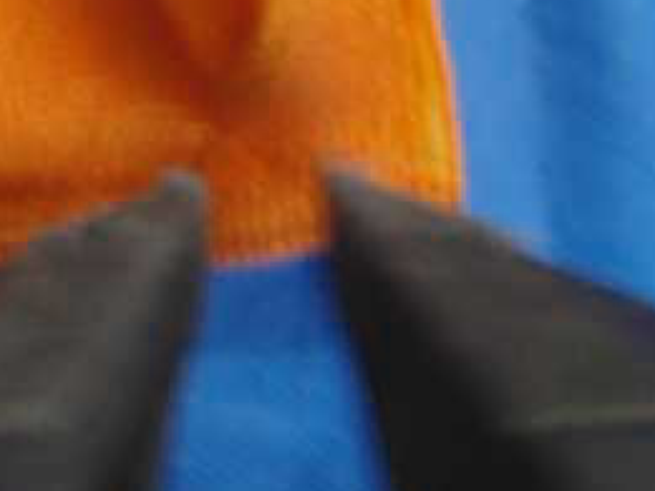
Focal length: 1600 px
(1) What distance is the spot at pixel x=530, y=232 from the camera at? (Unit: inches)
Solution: The spot at pixel x=530, y=232 sits about 7.8 in away.
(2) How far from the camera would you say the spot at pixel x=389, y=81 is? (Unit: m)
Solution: I'd estimate 0.194 m.
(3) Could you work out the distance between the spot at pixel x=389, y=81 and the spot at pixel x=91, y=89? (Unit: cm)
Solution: Looks like 3.6 cm.
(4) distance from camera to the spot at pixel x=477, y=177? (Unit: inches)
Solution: It's about 7.8 in away.
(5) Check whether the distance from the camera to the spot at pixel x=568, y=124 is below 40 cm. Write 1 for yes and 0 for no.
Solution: 1
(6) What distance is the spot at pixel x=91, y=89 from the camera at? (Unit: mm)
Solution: Roughly 191 mm from the viewpoint.
